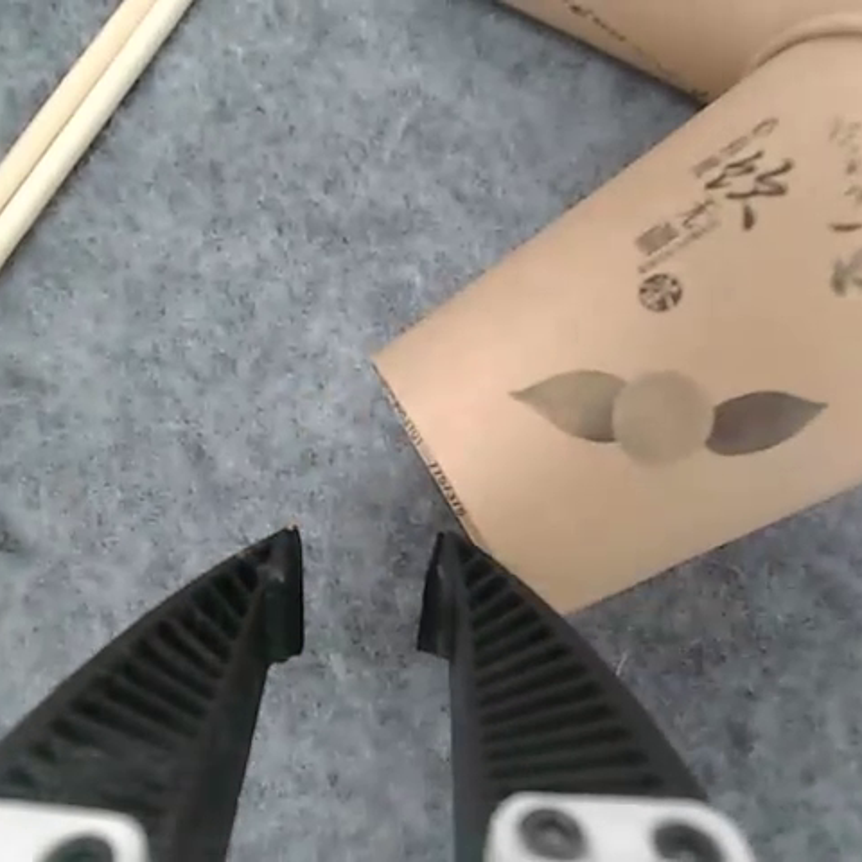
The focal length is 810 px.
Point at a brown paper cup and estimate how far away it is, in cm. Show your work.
Position in the image: (690, 363)
Edges: (616, 177), (853, 484)
Size in the image = sqrt((853 - 616)^2 + (484 - 177)^2) = 388 px
Actual size: about 5.6 cm
Depth = focal length * actual size / size in the image = 810 * 5.6 / 388 = 11.7 cm
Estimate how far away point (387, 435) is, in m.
0.166
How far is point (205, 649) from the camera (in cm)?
10.3
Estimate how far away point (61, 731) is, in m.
0.087
